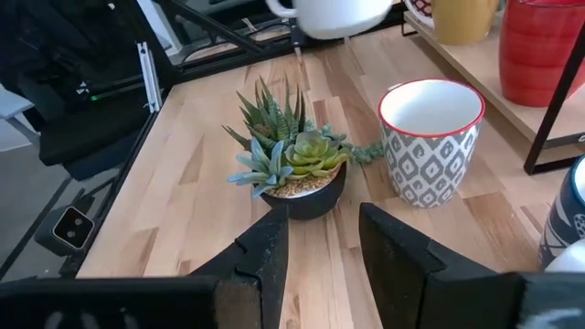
How far are the gripper fingertips from the dark pot at pixel 312,206 (inches)? Reply in plain English. -> Distance from the fingertips to the dark pot at pixel 312,206: 7.2 inches.
How far are the gripper fingertips from the white mug at pixel 332,18 (inches)? Reply in plain English. -> Distance from the fingertips to the white mug at pixel 332,18: 9.1 inches.
How far are the gripper fingertips from the small plant at pixel 315,155 (inches)? Reply in plain English. -> Distance from the fingertips to the small plant at pixel 315,155: 7.0 inches.
How far are the gripper fingertips from the red mug at pixel 543,22 (inches)? Reply in plain English. -> Distance from the fingertips to the red mug at pixel 543,22: 10.8 inches.
